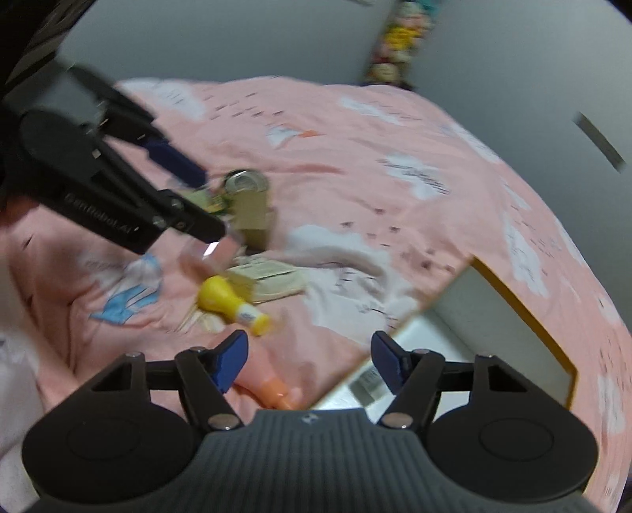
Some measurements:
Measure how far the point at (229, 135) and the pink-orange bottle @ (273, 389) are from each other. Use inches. 17 in
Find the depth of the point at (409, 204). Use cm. 56 cm
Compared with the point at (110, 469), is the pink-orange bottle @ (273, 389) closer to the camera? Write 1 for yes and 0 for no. 0
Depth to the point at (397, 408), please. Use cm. 6 cm
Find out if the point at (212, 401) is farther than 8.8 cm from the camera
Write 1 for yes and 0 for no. 0
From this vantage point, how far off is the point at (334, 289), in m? 0.37 m
